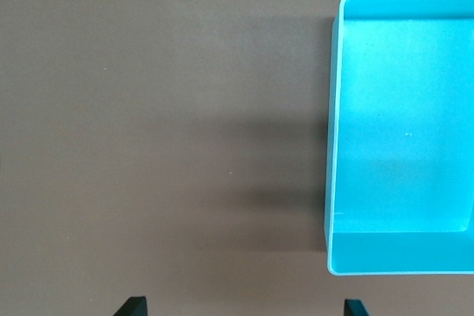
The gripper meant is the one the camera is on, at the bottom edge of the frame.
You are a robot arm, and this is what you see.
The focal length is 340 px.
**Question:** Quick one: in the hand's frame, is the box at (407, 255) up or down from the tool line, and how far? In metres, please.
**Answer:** The up/down move of the end effector in its own frame that lines it up with the box at (407, 255) is 0.068 m down.

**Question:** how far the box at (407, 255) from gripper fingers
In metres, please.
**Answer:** The fingertips are 0.349 m from the box at (407, 255).

